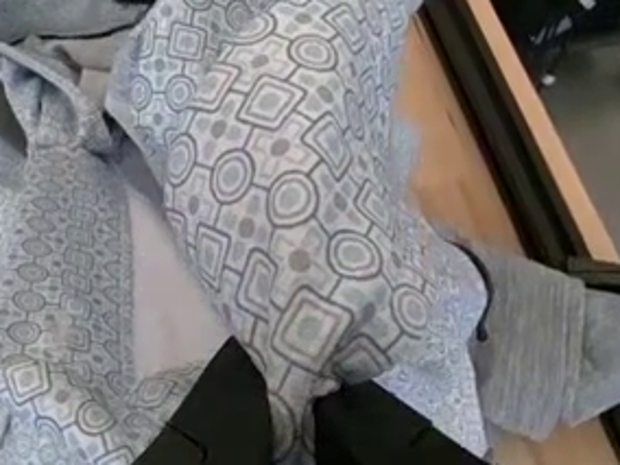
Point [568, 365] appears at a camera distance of twelve inches.
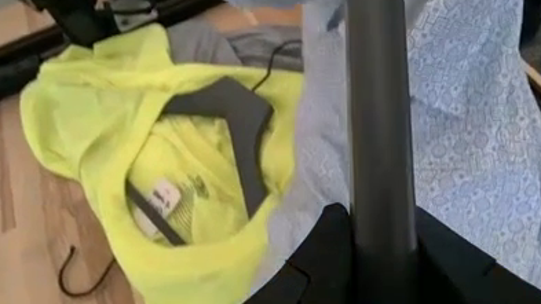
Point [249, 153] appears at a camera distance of sixteen inches.
